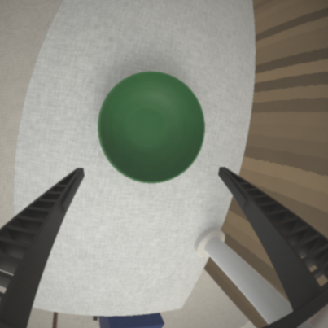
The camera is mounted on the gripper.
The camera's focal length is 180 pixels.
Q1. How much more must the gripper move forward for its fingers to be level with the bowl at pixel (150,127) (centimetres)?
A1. 20.9 cm in the pointing direction.

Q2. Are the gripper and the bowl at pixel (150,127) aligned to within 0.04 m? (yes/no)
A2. Yes

